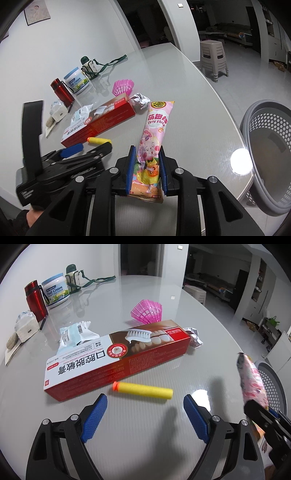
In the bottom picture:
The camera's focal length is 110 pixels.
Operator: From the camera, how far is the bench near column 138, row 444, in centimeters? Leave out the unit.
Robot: 9.9
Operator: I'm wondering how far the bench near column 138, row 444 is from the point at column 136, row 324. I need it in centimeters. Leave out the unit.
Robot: 21.5
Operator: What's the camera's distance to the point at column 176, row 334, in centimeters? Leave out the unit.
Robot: 15.0
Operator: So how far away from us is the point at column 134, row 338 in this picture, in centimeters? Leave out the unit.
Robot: 14.0
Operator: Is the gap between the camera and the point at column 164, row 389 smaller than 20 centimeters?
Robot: Yep
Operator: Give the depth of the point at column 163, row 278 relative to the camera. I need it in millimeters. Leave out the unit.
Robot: 698
